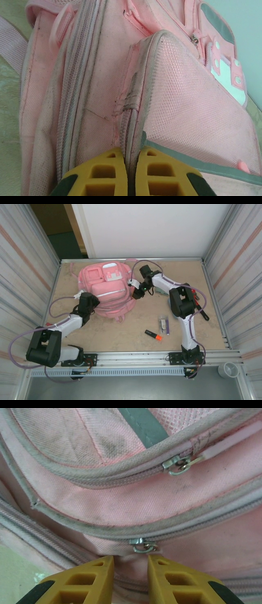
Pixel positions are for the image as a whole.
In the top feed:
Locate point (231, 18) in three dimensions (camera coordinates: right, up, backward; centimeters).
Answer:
(27.8, 21.3, -42.7)

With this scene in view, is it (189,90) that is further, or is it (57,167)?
(189,90)

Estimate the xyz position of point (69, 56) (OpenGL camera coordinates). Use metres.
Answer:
(-0.038, 0.026, -0.102)

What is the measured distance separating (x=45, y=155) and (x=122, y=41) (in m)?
0.10

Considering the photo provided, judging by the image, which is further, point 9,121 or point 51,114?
point 9,121

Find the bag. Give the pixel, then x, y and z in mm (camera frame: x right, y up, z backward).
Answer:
[102,81], at (-18, 11, -110)

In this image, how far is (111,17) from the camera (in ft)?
0.39

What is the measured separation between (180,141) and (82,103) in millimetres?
79

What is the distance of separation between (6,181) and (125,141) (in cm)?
10.9

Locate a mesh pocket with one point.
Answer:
(192, 118)

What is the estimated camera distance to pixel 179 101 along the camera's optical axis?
118 mm

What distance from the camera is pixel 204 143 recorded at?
0.468ft

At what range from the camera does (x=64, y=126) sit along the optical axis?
0.10m

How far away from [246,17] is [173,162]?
0.51m

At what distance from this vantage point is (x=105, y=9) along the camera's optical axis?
0.11 meters

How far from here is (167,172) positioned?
7.1 cm

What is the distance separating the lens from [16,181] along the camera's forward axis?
0.12 metres

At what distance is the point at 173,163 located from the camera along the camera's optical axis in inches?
2.78

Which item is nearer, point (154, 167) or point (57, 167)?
point (154, 167)
